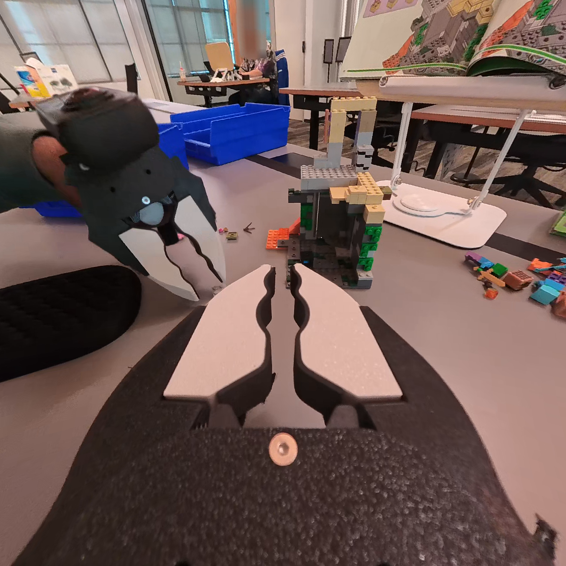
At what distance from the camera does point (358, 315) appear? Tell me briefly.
Seen from the camera, point (358, 315) lies at a depth of 9.1 centimeters.
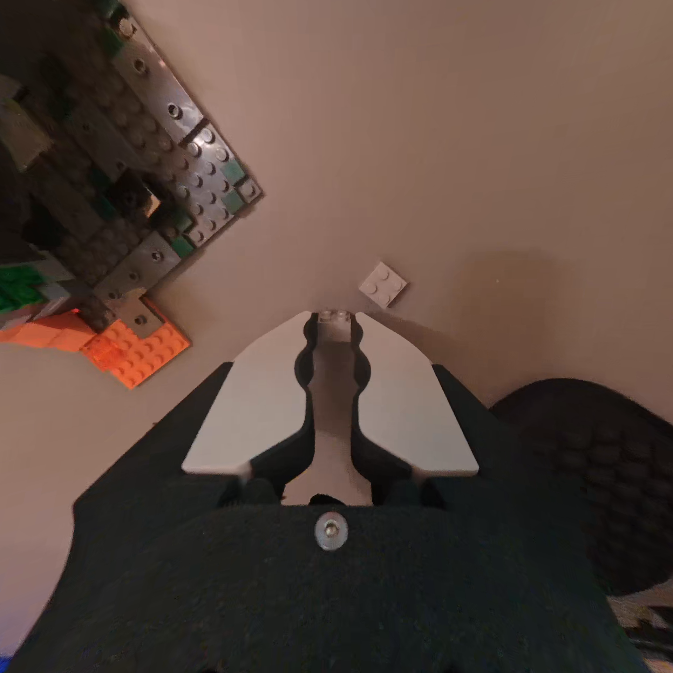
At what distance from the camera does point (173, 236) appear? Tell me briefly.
Seen from the camera, point (173, 236) lies at a depth of 13.0 centimeters.
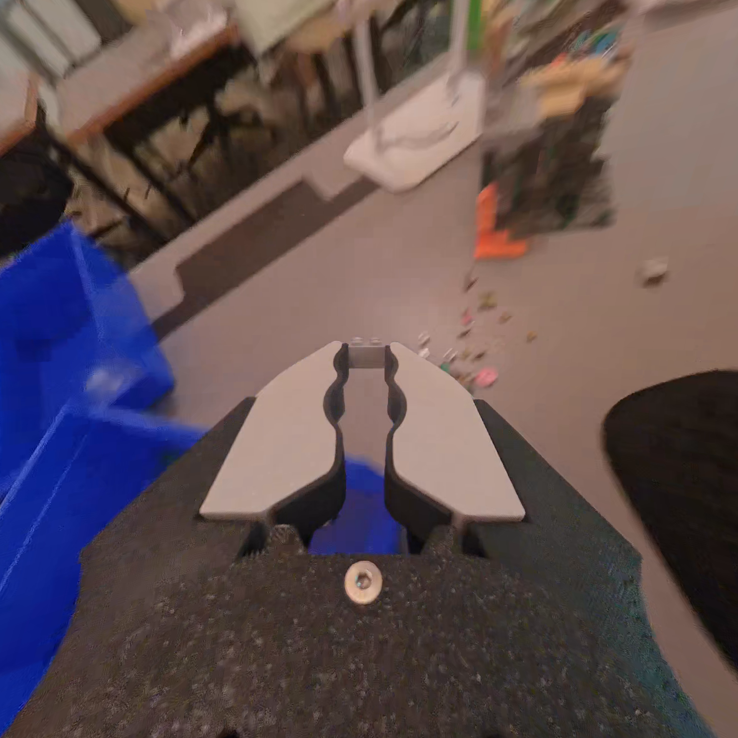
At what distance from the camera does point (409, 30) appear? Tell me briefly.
Seen from the camera, point (409, 30) lies at a depth of 206.6 centimeters.
